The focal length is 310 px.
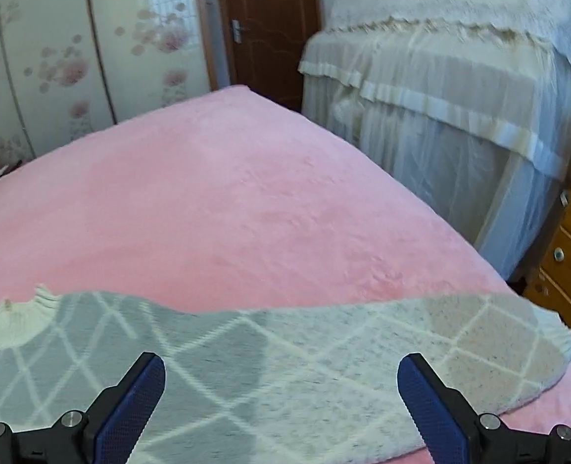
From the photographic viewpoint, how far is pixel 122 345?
0.816 ft

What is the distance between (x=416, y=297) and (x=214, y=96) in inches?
49.81

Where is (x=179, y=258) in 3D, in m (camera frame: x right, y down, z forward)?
(-0.128, 0.031, 0.353)

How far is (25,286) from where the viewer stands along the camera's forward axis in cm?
34.6

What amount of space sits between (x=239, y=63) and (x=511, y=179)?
244.9 centimetres

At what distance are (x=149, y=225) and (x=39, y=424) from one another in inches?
12.36

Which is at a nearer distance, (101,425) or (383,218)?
(101,425)

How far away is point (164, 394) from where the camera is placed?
0.210 m

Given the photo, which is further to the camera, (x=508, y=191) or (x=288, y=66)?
(x=288, y=66)

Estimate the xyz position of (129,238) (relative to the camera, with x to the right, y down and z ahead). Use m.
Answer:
(-0.227, 0.004, 0.404)

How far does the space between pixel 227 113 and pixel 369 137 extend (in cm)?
60.1

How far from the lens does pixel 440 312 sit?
0.253 metres

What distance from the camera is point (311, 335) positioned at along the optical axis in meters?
0.253

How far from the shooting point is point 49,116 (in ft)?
5.061

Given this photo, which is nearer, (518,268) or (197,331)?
(197,331)

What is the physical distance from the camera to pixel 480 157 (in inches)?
29.96

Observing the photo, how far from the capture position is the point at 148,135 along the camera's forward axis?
88.0 centimetres

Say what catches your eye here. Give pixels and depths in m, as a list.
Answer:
- pink bed (206, 214): 0.429 m
